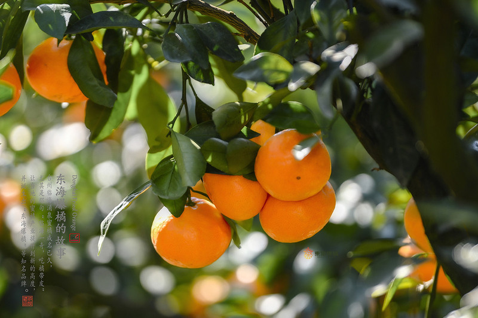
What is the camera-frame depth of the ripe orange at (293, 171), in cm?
133.4
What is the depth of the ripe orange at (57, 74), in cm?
144.7
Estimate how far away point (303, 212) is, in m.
1.372
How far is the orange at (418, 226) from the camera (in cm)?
143.9
